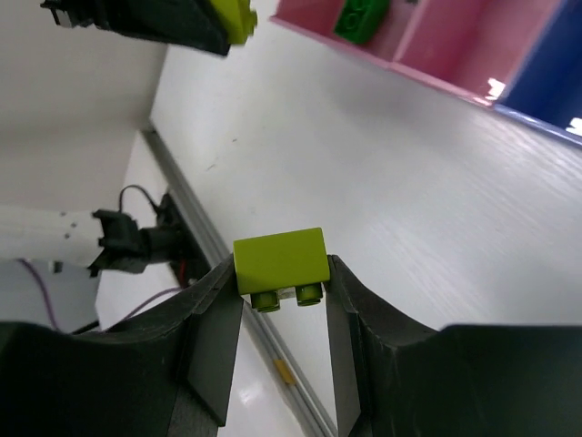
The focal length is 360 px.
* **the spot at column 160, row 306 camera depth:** 9 cm
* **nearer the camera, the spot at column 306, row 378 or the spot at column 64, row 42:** the spot at column 306, row 378
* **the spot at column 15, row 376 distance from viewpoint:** 3 cm
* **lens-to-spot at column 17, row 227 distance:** 41 cm
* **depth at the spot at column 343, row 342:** 8 cm
